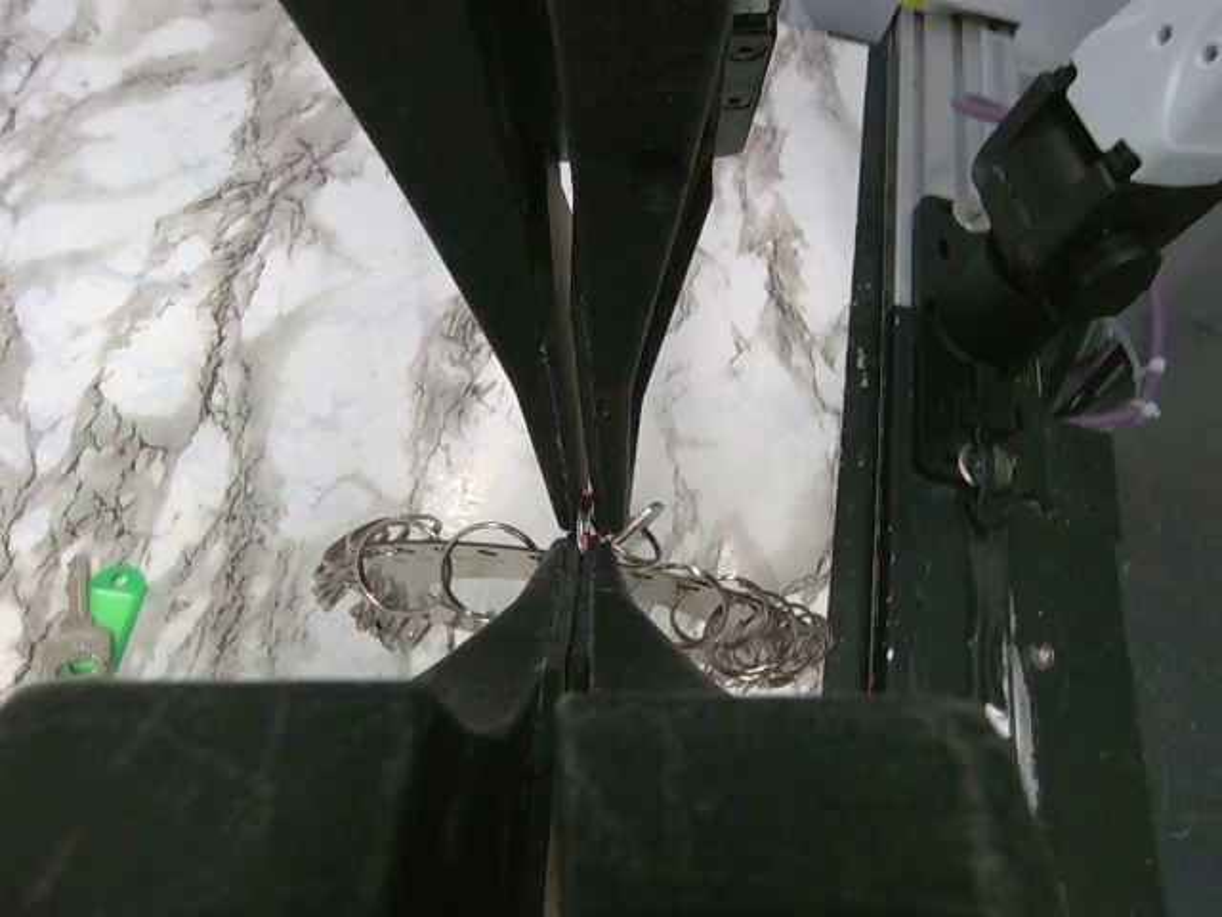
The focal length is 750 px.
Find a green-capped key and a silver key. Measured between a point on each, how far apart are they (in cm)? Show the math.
Green-capped key: at (117, 587), depth ≈ 30.4 cm
Silver key: at (79, 640), depth ≈ 29.0 cm
Offset in the image plane ≈ 2.0 cm
Depth offset = 30.4 - 29.0 = 1.4 cm
Distance = √(offset in the image plane² + depth offset²) = √(2.0² + 1.4²) = 2.4 cm
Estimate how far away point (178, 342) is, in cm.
35.6
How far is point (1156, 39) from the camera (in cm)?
26.6
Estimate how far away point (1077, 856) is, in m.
0.313
